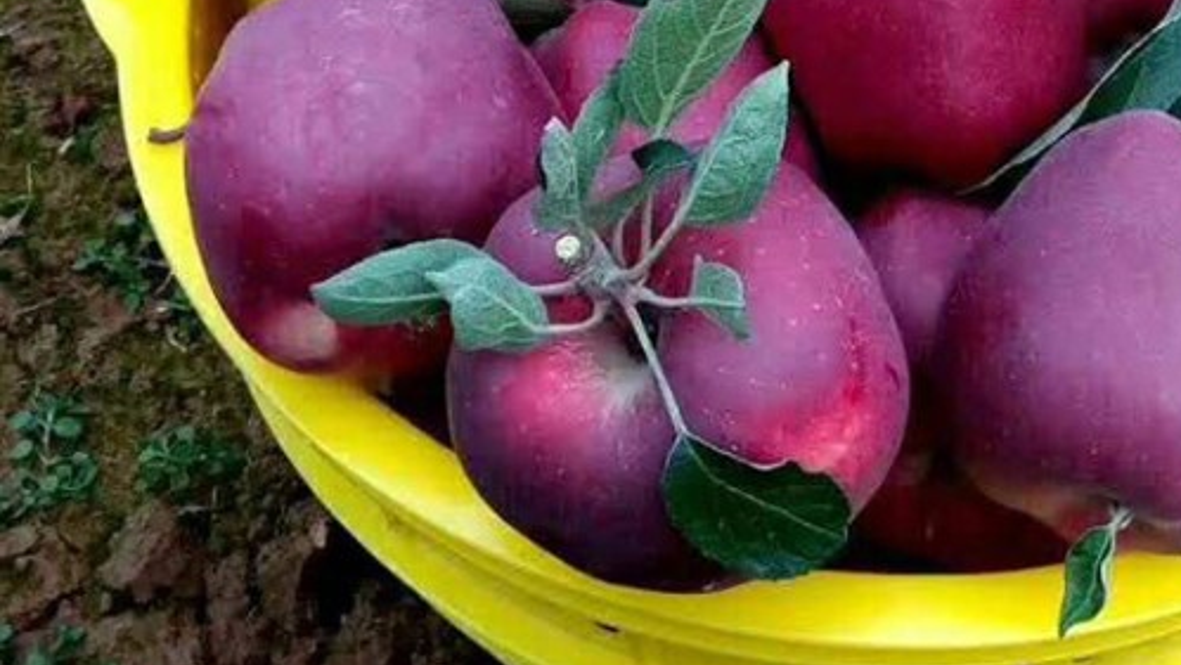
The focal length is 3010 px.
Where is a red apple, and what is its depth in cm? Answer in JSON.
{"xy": [725, 386], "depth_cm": 62.2}
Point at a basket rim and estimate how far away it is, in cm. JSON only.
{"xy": [893, 597], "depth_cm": 65.1}
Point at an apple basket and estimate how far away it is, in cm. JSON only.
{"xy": [867, 633], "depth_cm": 64.4}
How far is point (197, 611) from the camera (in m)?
0.909
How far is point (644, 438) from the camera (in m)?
0.620
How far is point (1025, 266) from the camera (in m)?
0.662
